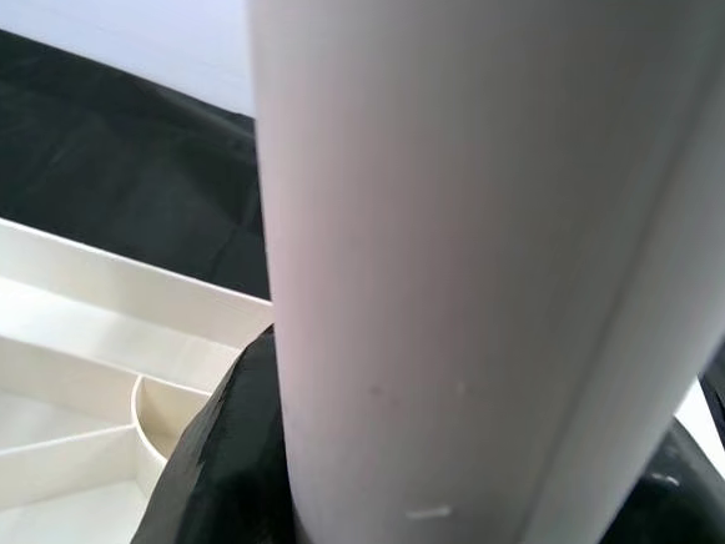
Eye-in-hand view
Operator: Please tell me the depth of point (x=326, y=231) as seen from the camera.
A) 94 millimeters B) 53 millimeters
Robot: B
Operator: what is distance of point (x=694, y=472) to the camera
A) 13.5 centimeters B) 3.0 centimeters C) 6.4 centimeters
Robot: C
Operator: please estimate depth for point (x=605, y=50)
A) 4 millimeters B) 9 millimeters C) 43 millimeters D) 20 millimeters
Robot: C
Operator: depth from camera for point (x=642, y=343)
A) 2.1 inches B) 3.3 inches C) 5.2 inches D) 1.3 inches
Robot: A
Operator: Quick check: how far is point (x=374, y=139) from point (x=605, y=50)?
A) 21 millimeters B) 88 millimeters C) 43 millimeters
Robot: A
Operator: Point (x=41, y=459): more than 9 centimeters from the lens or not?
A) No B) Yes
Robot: B
